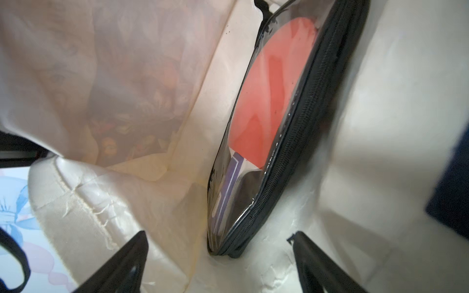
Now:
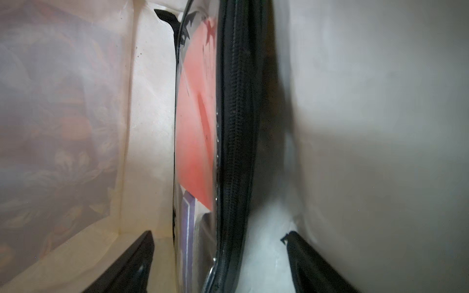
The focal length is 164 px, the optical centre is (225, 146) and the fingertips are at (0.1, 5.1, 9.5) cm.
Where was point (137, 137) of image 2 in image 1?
[203, 99]
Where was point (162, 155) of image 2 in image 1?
[216, 121]
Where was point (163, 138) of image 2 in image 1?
[222, 107]
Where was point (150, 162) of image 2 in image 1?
[205, 123]
